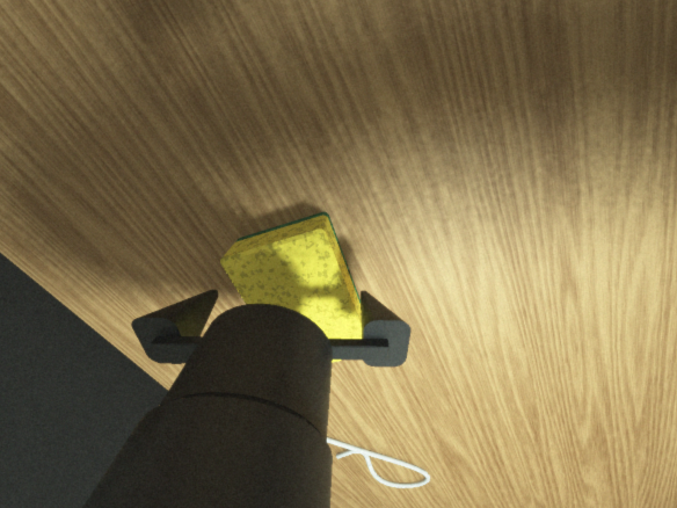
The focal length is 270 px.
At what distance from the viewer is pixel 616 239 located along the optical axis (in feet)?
0.601

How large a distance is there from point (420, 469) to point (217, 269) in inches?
13.34

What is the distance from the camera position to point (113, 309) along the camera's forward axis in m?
0.229

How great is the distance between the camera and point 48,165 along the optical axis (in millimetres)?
176

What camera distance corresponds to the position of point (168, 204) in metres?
0.185

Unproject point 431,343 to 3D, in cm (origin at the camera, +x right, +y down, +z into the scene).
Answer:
(8.2, 7.9, 23.5)

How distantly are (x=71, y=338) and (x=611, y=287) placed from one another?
0.742 meters

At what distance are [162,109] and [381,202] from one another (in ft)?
0.451

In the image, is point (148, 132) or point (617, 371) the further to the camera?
point (617, 371)

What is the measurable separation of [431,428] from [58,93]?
0.404 m

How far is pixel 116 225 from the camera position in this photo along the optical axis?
0.193 metres

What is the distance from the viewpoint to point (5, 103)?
0.161 meters

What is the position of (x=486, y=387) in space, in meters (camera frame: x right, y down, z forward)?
(0.144, 0.130, 0.259)

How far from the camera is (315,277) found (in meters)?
0.169

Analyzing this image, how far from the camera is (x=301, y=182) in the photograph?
0.174m

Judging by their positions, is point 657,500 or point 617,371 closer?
point 617,371

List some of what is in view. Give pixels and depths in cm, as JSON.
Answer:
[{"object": "sponge", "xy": [298, 274], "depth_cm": 16.8}]
